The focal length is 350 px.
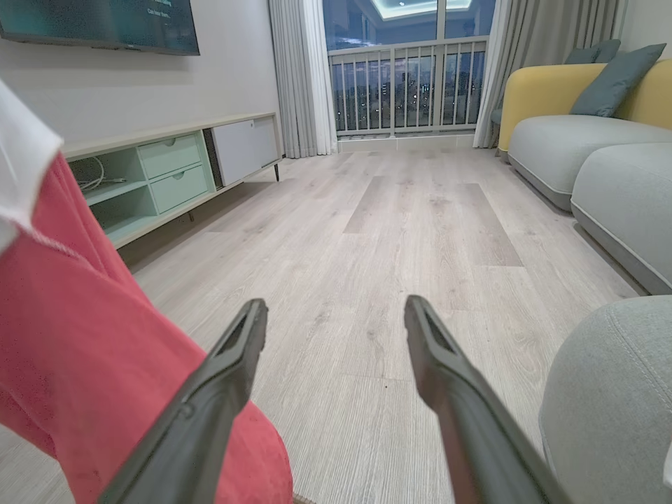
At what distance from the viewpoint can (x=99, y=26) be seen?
145.6 cm

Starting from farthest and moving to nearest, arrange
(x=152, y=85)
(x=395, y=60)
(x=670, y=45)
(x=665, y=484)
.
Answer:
(x=395, y=60)
(x=670, y=45)
(x=152, y=85)
(x=665, y=484)

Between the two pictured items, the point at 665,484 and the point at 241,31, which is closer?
the point at 665,484

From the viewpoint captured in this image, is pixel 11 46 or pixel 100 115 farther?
pixel 100 115

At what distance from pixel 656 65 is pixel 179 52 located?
273.7 cm

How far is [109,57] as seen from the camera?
1611 millimetres

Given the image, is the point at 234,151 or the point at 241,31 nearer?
the point at 234,151

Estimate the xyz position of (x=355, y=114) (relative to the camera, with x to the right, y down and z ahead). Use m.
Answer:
(0.226, -1.586, 4.040)

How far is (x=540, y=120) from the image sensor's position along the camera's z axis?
222.5 cm

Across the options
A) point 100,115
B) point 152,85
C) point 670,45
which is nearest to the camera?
point 100,115

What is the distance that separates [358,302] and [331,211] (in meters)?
1.021

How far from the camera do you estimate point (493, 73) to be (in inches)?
135.68

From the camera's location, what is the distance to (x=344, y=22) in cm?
368.3

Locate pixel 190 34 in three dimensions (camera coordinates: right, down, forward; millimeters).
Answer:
(-870, -1299, 2055)

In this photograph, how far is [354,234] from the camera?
1.705m

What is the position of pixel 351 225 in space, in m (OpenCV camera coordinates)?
(0.080, -0.133, 1.823)

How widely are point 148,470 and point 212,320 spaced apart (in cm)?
112.3

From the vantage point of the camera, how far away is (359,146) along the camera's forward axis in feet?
13.179

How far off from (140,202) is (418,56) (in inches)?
133.55

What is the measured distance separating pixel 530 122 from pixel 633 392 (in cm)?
238.3

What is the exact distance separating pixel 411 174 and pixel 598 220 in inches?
62.54

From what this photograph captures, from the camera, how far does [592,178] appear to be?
4.526 feet

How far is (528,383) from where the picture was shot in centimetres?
78.7
